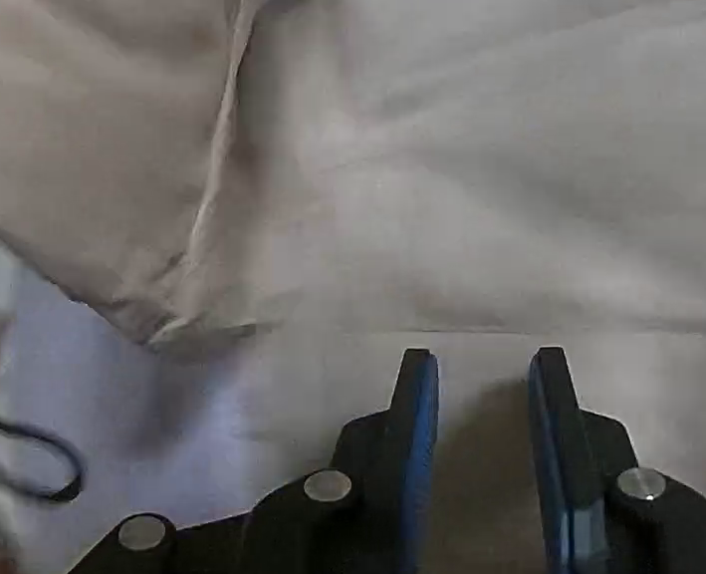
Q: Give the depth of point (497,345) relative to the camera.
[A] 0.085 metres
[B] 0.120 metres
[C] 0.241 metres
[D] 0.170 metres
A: B
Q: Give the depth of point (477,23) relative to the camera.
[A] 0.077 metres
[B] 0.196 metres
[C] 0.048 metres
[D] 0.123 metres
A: D
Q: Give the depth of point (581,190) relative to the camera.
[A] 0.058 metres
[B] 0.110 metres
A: B
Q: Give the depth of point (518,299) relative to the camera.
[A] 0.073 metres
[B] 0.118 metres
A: B
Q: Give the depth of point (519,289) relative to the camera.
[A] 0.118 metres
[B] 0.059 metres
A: A
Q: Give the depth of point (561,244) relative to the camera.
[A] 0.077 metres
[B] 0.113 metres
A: B
